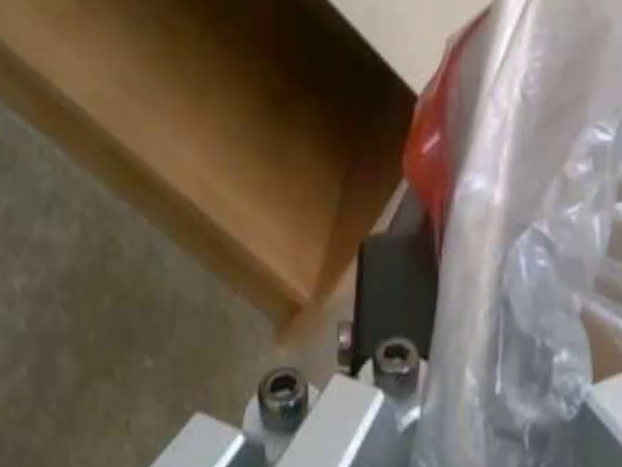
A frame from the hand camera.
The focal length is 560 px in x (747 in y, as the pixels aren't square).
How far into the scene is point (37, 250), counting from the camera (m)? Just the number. 0.492
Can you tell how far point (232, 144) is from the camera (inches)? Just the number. 21.8
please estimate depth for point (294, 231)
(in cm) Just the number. 55.7
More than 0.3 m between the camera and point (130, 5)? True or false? true
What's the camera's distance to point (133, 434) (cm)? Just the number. 48.1
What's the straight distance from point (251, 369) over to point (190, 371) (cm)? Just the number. 5.9
